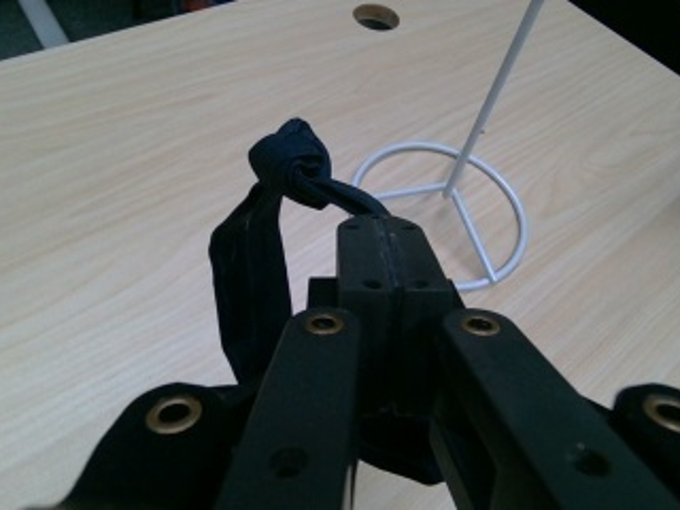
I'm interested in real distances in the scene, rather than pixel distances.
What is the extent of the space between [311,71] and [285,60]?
26mm

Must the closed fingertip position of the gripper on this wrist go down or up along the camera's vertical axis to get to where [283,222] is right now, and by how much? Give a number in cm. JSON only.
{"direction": "up", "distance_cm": 2.5}

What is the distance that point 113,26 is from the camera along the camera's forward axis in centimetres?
141.3

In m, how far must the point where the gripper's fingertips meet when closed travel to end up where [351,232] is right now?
0.01

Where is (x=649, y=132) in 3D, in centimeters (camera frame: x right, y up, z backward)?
(30.2, 11.9, -44.4)

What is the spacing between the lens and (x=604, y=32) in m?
0.53

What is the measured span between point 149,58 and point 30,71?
9.3 cm

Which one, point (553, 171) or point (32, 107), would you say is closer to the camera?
point (32, 107)

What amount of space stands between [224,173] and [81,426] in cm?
18.9

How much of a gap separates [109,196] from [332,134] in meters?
0.18

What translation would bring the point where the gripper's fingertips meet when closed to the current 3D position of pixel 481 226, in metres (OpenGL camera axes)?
(0.097, 0.024, -0.240)

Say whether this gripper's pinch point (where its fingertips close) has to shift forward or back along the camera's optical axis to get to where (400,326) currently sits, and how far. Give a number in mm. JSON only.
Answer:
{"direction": "back", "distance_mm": 24}

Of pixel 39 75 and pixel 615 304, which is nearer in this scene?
pixel 615 304

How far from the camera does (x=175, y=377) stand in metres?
0.26

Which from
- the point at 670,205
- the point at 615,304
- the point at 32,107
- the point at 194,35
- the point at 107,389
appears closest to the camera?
the point at 107,389

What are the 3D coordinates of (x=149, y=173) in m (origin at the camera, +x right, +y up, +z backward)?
(-0.138, 0.060, -0.336)

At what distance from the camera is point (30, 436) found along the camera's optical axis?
23.6 centimetres

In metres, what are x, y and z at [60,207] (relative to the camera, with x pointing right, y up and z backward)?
(-0.188, 0.032, -0.311)

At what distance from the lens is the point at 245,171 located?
0.35m

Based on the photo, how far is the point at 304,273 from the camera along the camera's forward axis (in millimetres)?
310

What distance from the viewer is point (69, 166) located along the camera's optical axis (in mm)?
330

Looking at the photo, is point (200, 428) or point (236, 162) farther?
point (236, 162)

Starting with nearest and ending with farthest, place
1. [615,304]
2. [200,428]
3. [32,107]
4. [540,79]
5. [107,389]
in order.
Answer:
[200,428]
[107,389]
[615,304]
[32,107]
[540,79]

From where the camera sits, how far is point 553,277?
33.5 cm

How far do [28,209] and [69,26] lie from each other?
1.40 meters

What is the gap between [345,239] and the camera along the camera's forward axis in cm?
11.5

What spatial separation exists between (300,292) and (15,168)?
21.9 cm
